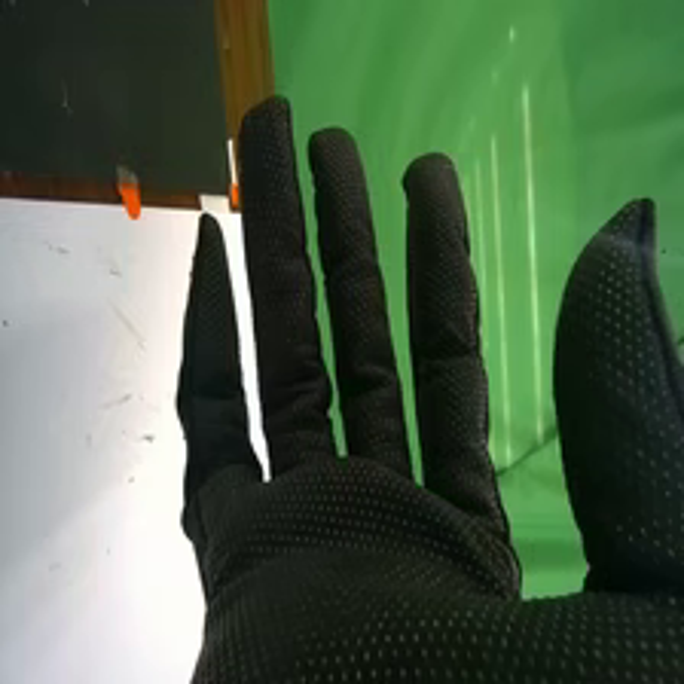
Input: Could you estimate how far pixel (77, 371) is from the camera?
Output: ~0.179 m
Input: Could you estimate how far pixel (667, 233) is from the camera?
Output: ~1.073 m
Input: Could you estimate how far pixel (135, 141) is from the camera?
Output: ~0.228 m
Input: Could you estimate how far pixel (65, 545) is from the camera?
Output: ~0.167 m
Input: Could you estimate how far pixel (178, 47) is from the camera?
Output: ~0.280 m
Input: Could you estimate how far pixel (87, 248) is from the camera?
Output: ~0.189 m
